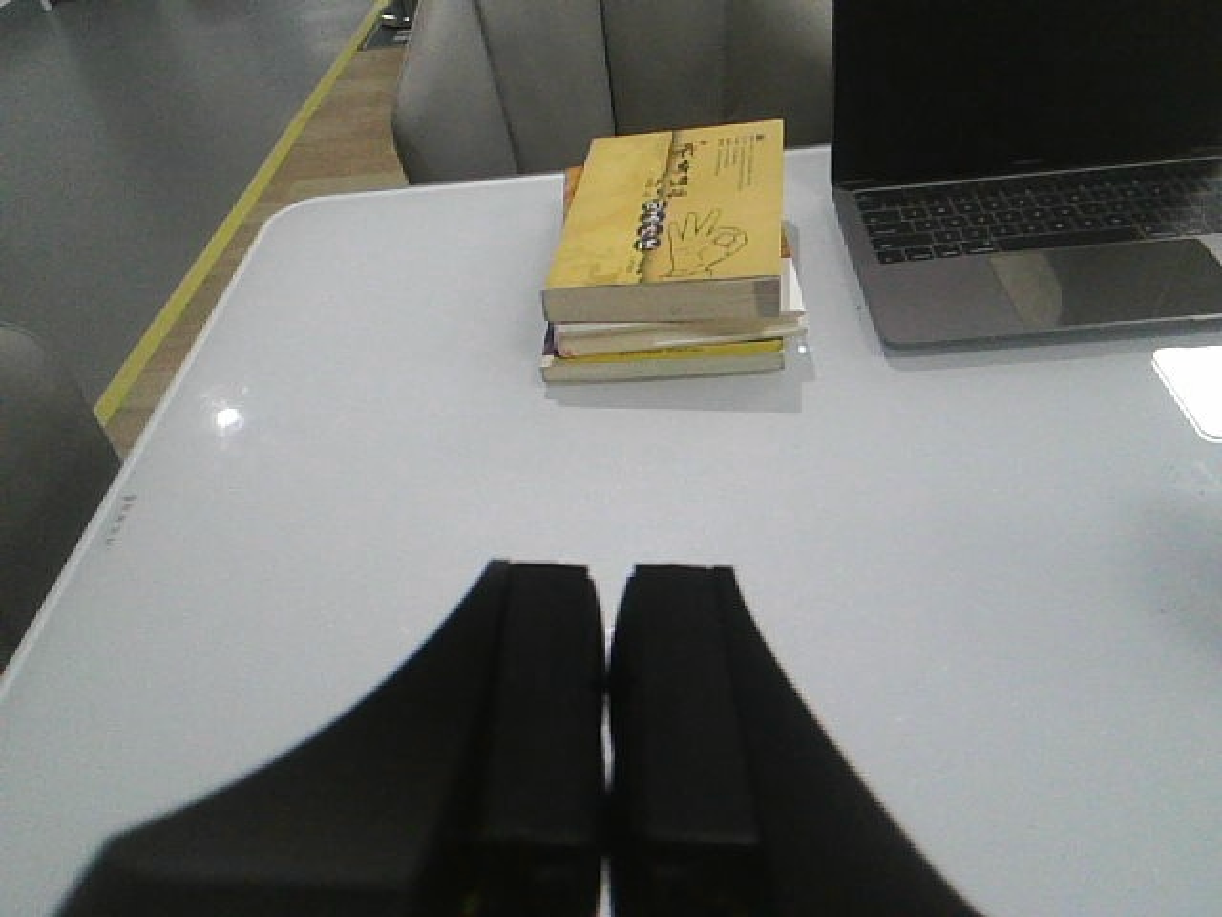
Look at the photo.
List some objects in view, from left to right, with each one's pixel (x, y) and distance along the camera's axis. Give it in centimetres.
1. gray chair: [58, 463], 71.5 cm
2. gray chair: [487, 88], 101.3 cm
3. yellow book: [684, 224], 60.5 cm
4. yellow book: [751, 356], 57.9 cm
5. gray laptop: [1003, 169], 72.4 cm

